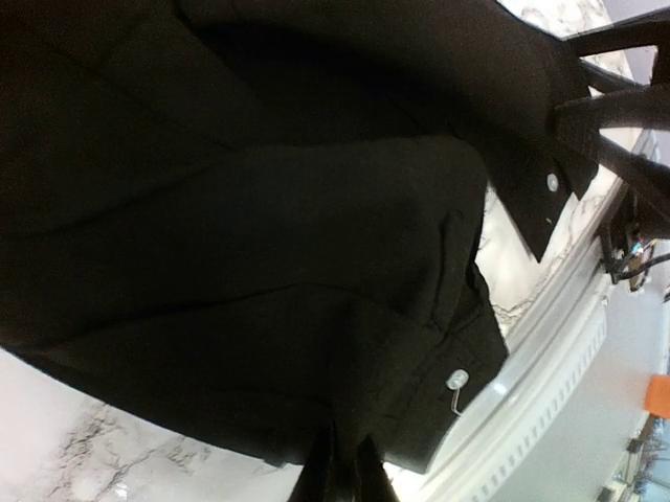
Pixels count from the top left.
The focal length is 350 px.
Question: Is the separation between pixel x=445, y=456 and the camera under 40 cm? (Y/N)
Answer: Y

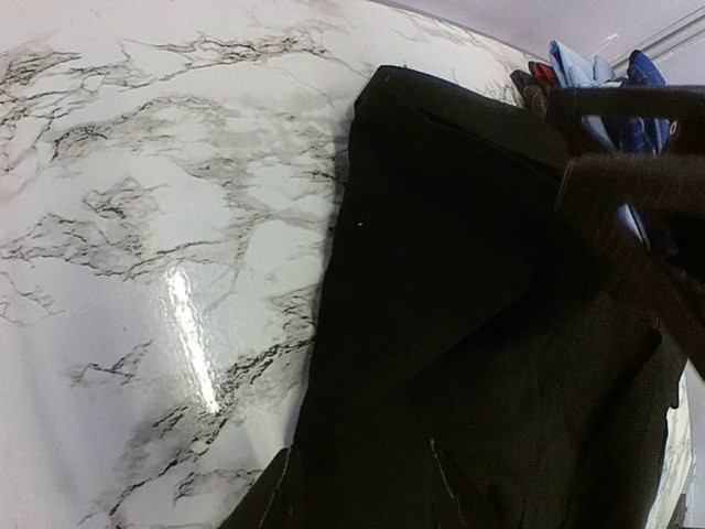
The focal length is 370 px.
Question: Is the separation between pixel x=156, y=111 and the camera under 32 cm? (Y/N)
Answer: Y

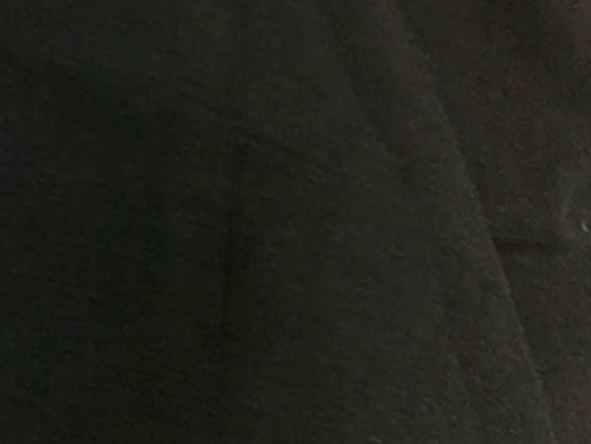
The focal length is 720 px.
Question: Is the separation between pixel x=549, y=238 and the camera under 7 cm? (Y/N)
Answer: N

